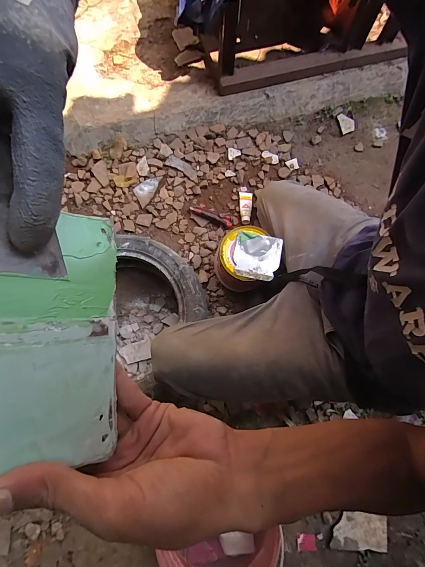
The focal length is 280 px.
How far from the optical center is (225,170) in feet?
3.162

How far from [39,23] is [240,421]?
0.826 meters

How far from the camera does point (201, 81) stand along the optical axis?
3.231 ft

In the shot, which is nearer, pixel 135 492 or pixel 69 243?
pixel 135 492

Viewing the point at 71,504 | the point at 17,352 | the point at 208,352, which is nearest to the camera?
the point at 71,504

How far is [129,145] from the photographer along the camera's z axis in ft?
3.168

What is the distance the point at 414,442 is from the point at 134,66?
1285 mm

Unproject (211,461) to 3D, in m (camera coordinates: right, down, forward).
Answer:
(-0.001, 0.113, 0.179)

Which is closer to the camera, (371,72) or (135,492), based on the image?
(135,492)

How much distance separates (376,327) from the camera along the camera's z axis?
34.8cm

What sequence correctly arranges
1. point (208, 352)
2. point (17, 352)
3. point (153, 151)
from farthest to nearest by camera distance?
point (153, 151) → point (208, 352) → point (17, 352)

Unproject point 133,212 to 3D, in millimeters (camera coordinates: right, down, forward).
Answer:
(-259, -233, 925)

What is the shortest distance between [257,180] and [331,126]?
1.141 feet

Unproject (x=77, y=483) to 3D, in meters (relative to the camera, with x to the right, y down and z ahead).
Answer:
(-0.071, 0.105, 0.149)

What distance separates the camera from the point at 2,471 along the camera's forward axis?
0.148m

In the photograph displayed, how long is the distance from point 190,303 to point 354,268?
391 millimetres

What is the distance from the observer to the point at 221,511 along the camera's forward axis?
0.163m

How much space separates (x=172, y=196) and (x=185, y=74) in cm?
45.4

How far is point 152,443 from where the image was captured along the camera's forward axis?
0.209 meters

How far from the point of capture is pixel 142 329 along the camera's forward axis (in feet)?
2.720

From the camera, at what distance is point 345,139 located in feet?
3.292

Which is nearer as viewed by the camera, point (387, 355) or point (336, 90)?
point (387, 355)

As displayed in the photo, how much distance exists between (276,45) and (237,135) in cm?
37.5
